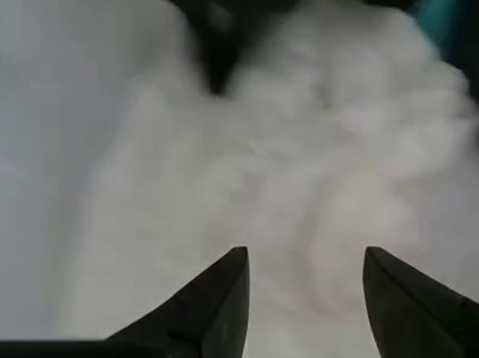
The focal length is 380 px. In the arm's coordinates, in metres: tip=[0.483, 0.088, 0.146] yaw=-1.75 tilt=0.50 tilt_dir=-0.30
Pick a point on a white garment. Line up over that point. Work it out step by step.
White garment: pixel (286, 168)
Spot straight below the gripper: (271, 258)
Offset right in the image ≈ 0.009 m
Offset up in the image ≈ 0.056 m
Image right, in the arm's axes = (cos(yaw), sin(yaw)) = (cos(-1.75), sin(-1.75)) = (-0.178, -0.984)
Image up, in the arm's axes = (-sin(yaw), cos(yaw)) = (0.984, -0.178)
Move = offset right × image right + offset up × image up = 0.009 × (-0.178, -0.984) + 0.056 × (0.984, -0.178) = (0.054, -0.019) m
Goal = tip + move = (0.483, 0.088) + (0.054, -0.019) = (0.537, 0.069) m
Distance to move = √(0.054² + (-0.019)²) = 0.057 m
Lined up to begin with (within 0.02 m)? 0.057 ≥ 0.02, so no
